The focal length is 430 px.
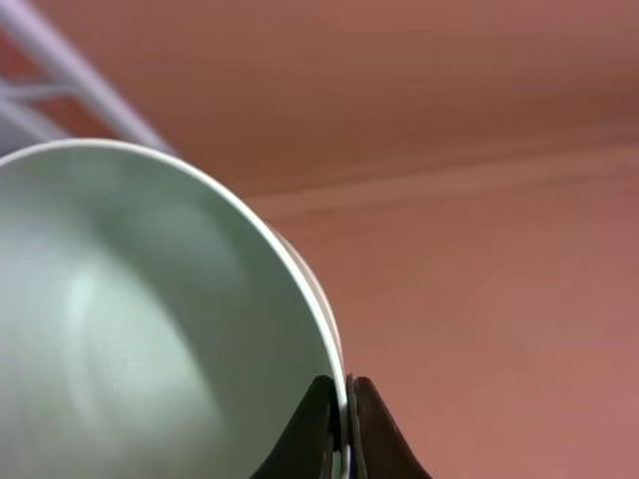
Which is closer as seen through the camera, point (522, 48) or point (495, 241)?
point (522, 48)

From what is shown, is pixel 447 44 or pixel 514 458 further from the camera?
pixel 514 458

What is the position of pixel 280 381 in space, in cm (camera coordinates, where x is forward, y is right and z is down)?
(13.1, -1.2, 4.3)

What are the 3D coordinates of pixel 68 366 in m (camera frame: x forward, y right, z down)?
(0.140, -0.080, 0.040)

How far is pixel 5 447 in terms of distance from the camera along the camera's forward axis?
0.124m

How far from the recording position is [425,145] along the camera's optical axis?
44.1 centimetres

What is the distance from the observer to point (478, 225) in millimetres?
446

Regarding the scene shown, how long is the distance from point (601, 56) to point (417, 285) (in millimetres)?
257

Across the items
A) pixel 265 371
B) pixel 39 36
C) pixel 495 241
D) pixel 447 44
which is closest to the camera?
pixel 265 371

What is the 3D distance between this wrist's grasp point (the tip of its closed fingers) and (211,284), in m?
0.060

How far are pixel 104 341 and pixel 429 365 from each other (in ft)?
1.076

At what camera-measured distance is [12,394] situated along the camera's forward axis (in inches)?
5.12

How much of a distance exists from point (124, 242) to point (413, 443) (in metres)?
0.342

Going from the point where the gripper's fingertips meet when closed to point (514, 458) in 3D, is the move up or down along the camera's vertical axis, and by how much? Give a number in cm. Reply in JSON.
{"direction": "down", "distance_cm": 15.5}

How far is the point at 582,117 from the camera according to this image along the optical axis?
0.414 metres

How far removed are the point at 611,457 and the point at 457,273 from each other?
0.660 feet

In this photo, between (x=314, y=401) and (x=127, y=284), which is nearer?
(x=314, y=401)

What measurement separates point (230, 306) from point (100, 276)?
0.044m

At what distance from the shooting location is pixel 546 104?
1.287ft

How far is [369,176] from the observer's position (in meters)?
0.474

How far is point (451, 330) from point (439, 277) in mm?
55

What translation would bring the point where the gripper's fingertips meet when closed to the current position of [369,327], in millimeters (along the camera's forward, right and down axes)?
(337, 46, 54)

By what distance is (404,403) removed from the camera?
0.399m

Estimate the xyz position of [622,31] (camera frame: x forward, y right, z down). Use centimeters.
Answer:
(32.0, 23.5, -16.2)

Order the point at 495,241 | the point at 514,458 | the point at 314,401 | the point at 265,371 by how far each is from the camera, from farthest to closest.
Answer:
the point at 495,241 → the point at 514,458 → the point at 265,371 → the point at 314,401

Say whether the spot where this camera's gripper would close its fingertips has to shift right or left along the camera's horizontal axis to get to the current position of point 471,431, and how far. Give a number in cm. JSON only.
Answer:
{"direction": "right", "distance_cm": 13.2}

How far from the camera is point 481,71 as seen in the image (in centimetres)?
34.8
